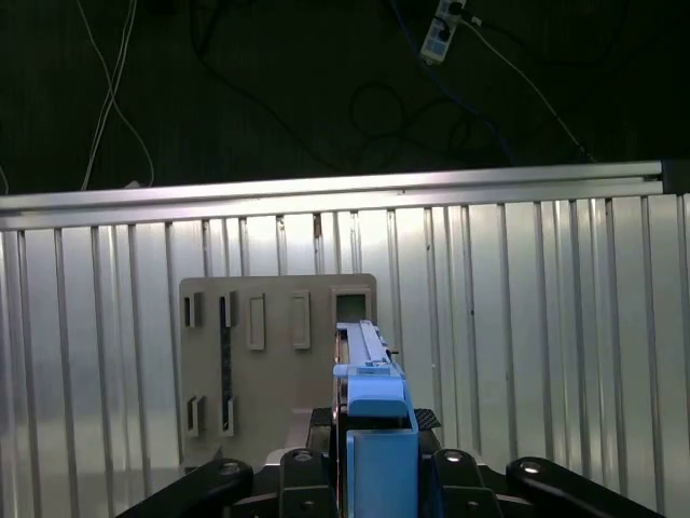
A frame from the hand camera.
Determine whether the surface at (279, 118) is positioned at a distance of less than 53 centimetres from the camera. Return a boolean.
False

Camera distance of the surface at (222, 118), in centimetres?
128.8

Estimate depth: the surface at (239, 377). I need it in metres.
0.451

